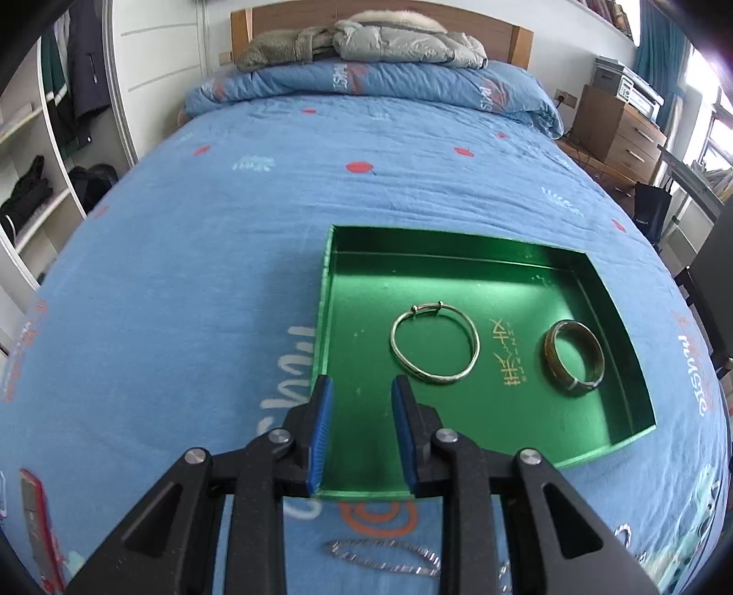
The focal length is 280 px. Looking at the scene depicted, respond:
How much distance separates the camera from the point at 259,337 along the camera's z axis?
21.2 centimetres

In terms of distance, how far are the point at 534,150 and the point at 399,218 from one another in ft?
2.045

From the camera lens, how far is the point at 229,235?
289 millimetres

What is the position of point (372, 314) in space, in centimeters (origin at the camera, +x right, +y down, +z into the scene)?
(0.8, 0.5, 22.9)

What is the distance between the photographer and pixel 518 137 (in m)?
0.662

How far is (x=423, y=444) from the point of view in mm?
79

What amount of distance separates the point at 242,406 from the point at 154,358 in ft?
0.337

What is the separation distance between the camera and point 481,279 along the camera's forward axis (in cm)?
25.7

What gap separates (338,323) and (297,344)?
0.120 ft

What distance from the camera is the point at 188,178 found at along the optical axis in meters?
0.392

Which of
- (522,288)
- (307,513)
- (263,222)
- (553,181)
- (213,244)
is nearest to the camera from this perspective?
(307,513)

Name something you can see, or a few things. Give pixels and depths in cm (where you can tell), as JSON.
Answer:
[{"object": "thin silver bangle", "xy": [434, 344]}, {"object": "wide brown-gold bangle", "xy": [572, 357]}, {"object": "silver chain", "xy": [385, 556]}, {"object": "folded duvet", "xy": [367, 84], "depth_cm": 75.1}, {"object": "green tray", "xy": [527, 305], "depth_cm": 24.2}]

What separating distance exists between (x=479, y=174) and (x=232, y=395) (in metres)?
0.484

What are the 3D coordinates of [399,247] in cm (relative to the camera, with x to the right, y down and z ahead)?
(3.5, -5.8, 26.5)

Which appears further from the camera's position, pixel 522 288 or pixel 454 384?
pixel 522 288

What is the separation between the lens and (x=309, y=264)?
0.857 ft

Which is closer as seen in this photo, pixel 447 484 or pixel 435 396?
pixel 447 484

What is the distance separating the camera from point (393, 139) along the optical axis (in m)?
0.490
